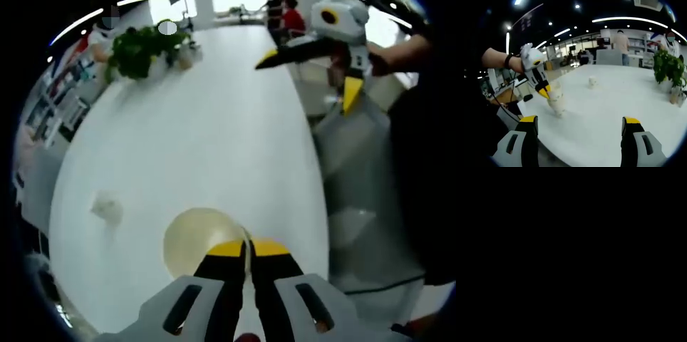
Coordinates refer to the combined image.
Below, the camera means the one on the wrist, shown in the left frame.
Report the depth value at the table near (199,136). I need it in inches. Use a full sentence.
The table near (199,136) lies at roughly 13.0 inches from the camera.
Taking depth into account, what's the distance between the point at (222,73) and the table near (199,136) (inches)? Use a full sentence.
distance from the point at (222,73) to the table near (199,136) is roughly 12.4 inches
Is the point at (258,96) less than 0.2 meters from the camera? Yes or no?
no
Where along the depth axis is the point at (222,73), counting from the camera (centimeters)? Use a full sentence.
From the lens, the point at (222,73) is about 46.4 centimeters away.
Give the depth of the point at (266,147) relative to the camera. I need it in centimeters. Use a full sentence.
The point at (266,147) appears at a camera distance of 30.9 centimeters.
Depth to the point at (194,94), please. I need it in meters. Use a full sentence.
From where the picture was taken, the point at (194,94) is about 0.411 meters away.
